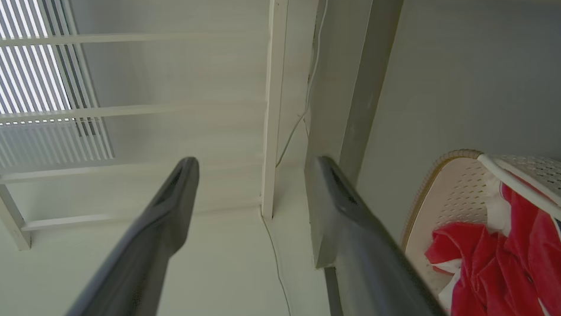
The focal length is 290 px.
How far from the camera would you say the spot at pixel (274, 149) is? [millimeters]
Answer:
~942 millimeters.
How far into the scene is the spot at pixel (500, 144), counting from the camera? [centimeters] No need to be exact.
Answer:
~47 centimeters.
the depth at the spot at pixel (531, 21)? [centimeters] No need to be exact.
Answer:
~40 centimeters.
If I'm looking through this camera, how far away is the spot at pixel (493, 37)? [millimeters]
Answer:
~455 millimeters.
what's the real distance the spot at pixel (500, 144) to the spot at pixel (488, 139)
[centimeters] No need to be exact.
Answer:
~2 centimeters.
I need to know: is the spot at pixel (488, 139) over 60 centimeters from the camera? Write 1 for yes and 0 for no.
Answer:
0
